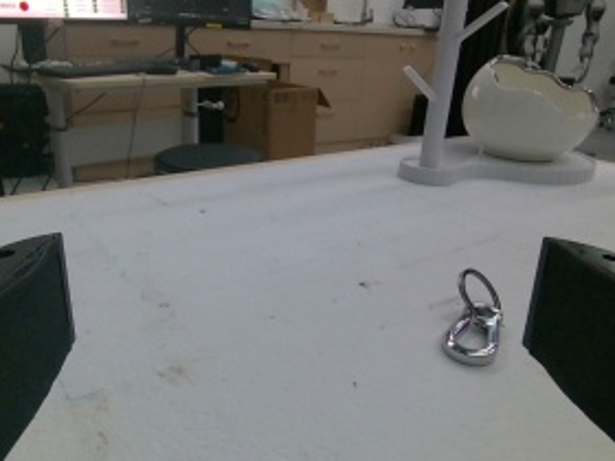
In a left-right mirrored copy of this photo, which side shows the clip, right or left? Left
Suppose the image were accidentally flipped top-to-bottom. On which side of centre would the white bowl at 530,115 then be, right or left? Right
